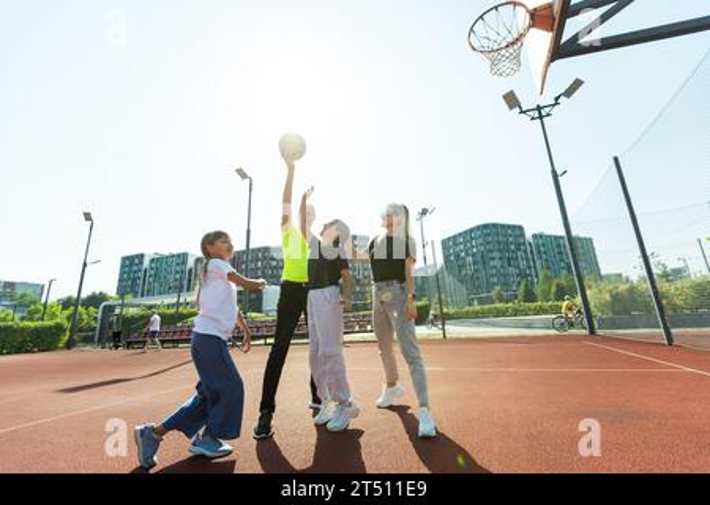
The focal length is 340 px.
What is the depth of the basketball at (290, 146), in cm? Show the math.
Opposite edges: (292, 132), (292, 162)
Real size ~ 32.8 cm
Apparent size = 162 - 132 = 30 px
Depth = focal length * real size / apparent size = 340 * 32.8 / 30 = 371.7 cm
